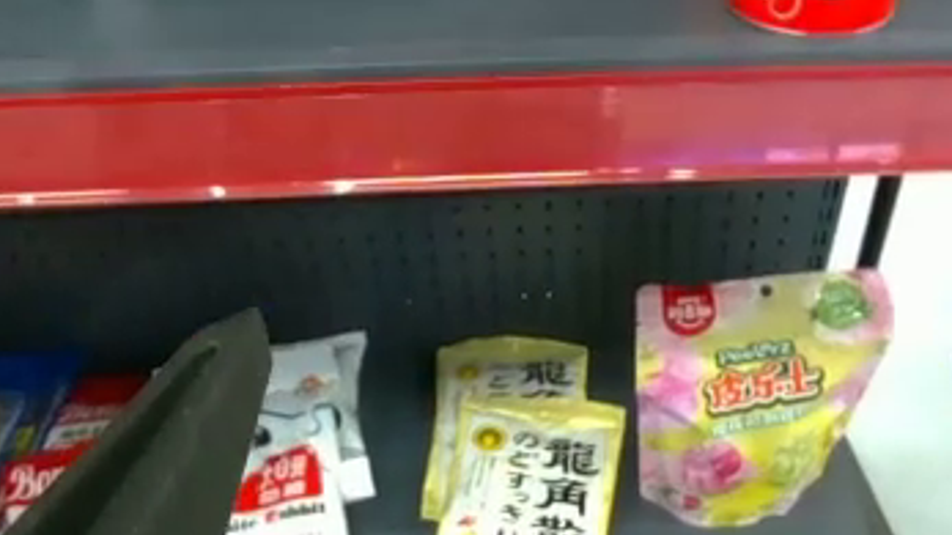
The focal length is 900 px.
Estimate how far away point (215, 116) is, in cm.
31.4
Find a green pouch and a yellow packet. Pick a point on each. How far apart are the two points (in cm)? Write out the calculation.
Green pouch: pixel (766, 401), depth: about 62.3 cm
Yellow packet: pixel (544, 497), depth: about 67.7 cm
Gap in the image plane: about 17.0 cm
Depth gap = 67.7 - 62.3 = 5.4 cm
Total distance = sqrt(gap in the image plane^2 + depth gap^2) = sqrt(17.0^2 + 5.4^2) = 17.8 cm
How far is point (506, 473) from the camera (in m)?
0.690
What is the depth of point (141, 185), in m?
0.322
